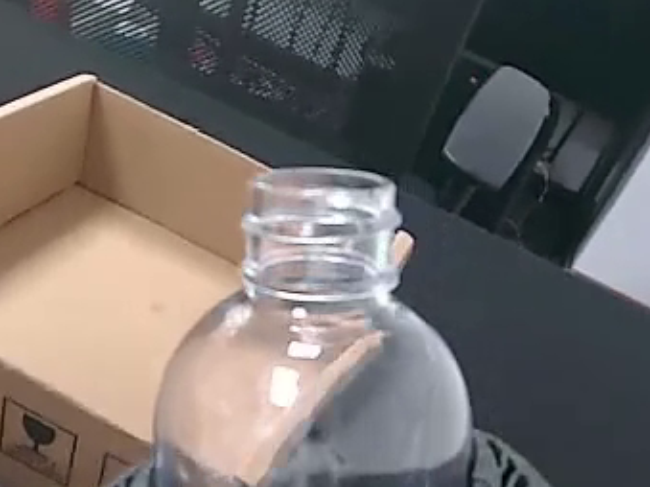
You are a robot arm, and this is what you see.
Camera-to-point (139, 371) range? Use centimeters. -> 31.4
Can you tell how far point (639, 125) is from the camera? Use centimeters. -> 152.8
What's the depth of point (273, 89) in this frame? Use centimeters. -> 68.3
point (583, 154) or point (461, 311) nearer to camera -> point (461, 311)
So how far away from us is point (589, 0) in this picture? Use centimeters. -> 146.7
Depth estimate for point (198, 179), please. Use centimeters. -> 37.0
